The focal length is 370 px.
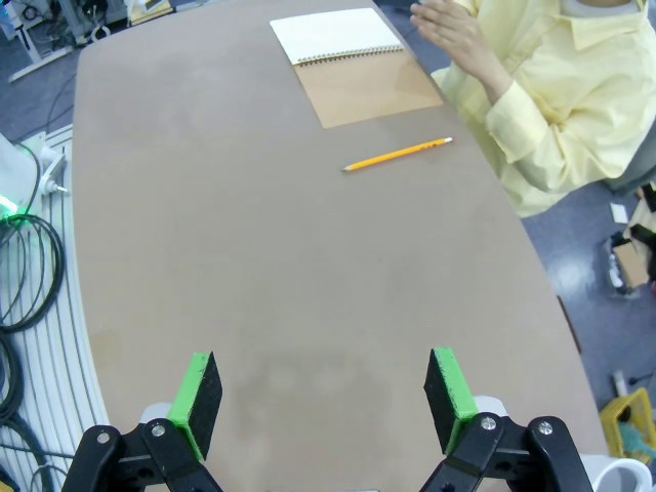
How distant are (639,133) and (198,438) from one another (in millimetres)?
679

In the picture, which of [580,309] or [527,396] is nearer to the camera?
[527,396]

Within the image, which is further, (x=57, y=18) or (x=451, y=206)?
(x=57, y=18)

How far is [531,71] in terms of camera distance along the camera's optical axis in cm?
50.1

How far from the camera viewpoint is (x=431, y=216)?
1.557ft

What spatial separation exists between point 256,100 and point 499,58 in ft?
1.493

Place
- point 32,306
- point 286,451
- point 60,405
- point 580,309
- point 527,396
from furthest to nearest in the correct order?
1. point 580,309
2. point 32,306
3. point 60,405
4. point 527,396
5. point 286,451

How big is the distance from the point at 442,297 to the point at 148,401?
36.8 cm

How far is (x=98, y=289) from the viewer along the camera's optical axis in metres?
0.400

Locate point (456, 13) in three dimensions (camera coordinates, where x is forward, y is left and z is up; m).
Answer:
(0.440, -0.187, 0.353)

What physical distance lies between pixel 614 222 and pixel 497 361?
74.47 inches

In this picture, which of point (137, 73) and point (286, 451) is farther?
point (137, 73)

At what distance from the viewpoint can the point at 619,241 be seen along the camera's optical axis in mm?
1523

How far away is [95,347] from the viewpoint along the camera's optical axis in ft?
1.232

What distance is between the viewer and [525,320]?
0.439 m

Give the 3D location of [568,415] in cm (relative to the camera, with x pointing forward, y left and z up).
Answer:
(39.9, -32.7, -21.8)

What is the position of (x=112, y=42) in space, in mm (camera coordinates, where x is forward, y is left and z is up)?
(549, 419, 413)

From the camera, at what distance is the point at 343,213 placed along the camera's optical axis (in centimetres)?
46.3

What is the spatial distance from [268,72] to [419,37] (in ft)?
5.751

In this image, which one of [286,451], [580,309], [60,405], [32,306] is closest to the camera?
[286,451]

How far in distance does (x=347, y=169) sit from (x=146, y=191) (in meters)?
0.271

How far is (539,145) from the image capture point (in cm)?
49.9

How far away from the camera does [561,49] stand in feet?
1.467
